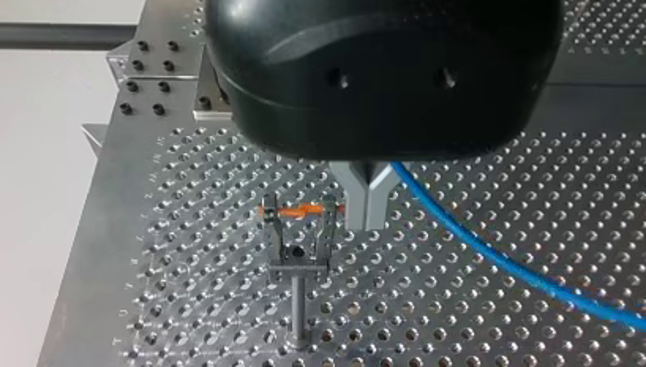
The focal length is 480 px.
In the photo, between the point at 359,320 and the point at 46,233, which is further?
the point at 46,233

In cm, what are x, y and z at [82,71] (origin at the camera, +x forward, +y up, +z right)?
(64.2, 14.6, -31.5)

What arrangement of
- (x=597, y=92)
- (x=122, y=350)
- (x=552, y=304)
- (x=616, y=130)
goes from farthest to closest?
(x=597, y=92), (x=616, y=130), (x=552, y=304), (x=122, y=350)

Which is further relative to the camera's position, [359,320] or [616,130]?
[616,130]

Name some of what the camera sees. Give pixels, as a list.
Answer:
- blue cable (496, 258)
- clip (299, 245)

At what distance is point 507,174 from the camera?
42.4cm

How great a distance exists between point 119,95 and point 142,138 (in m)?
0.061

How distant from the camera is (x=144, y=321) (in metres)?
0.336

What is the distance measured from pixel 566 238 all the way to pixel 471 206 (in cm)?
8.0

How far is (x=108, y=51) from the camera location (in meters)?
0.566

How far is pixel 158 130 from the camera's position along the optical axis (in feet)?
1.440

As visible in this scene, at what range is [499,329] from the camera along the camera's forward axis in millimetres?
342

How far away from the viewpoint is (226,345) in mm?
329

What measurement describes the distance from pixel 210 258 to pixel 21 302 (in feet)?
0.729

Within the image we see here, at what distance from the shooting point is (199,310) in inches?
13.45

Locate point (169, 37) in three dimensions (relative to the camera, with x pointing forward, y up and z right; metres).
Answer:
(0.514, 0.154, -0.161)

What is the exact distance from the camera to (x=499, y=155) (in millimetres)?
437

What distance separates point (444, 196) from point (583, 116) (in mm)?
181
